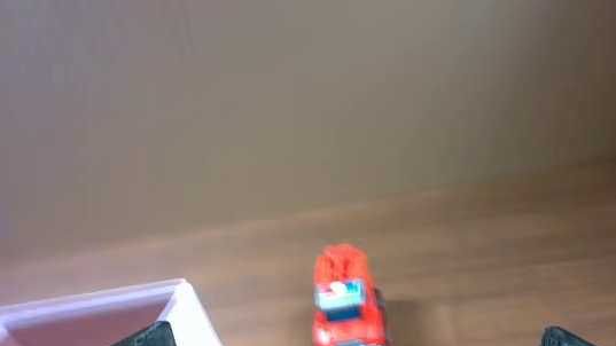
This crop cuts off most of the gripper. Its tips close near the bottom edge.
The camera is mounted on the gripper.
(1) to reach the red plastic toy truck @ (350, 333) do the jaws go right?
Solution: No.
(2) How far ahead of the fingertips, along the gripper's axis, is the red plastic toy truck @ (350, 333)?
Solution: About 0.16m along the axis.
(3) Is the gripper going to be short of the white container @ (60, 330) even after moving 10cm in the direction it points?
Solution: Yes.
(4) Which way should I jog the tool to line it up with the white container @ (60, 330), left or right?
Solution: From what I can see, left.
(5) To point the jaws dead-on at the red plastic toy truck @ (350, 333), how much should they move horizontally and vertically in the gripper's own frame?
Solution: It's 0.01m left and 0.15m down in the gripper's frame.
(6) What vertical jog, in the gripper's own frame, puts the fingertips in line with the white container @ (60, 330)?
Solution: The up/down offset of the white container @ (60, 330) from the tool axis, in the gripper's own frame, is 0.18m down.
